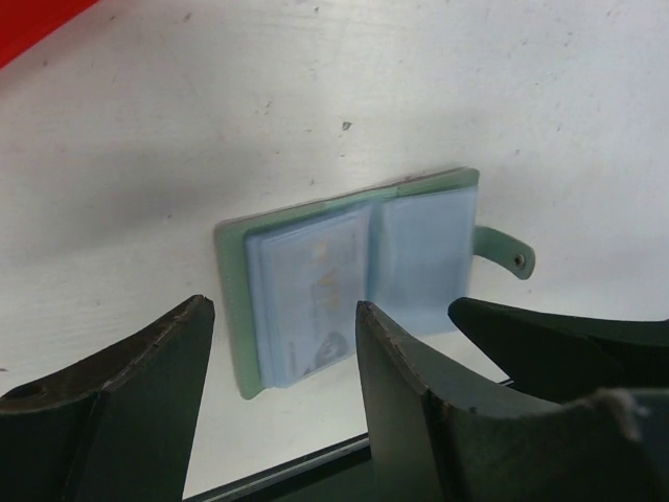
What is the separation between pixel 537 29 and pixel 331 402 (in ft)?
0.836

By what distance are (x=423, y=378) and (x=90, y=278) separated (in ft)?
0.509

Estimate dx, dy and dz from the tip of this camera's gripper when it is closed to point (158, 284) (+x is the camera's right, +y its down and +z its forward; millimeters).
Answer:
(-63, -3, 52)

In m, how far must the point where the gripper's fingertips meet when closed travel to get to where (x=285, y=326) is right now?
0.095

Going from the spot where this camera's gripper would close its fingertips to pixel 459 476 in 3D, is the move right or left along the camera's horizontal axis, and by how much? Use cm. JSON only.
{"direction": "right", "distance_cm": 3.3}

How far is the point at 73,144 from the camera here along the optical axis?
0.523ft

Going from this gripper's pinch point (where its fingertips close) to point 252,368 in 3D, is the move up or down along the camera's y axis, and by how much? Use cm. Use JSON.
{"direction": "down", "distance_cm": 4.6}

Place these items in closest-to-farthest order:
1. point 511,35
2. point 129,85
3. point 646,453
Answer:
point 646,453
point 129,85
point 511,35

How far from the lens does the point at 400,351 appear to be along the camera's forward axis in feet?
0.320

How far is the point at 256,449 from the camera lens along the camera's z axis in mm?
281

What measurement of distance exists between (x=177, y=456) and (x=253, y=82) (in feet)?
0.474

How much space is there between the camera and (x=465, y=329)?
0.769ft

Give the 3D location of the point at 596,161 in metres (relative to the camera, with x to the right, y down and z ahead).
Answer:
(0.191, -0.065, 0.347)

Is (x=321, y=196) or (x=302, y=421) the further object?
(x=302, y=421)

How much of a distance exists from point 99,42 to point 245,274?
0.116m

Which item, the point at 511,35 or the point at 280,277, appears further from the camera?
the point at 511,35

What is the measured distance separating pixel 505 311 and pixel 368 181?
0.092 metres

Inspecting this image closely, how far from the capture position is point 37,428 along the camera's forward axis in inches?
1.94

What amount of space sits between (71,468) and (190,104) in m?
0.149

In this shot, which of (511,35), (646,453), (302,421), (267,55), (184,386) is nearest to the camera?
(646,453)

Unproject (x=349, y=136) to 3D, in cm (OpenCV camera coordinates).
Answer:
(0.7, -5.6, 22.3)

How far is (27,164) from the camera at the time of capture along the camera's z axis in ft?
0.504

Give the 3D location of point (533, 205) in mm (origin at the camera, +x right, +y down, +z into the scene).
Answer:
(138, -32, 328)

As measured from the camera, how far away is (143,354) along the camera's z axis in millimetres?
91

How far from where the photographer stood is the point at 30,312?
0.174 metres

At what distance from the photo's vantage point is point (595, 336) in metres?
0.190
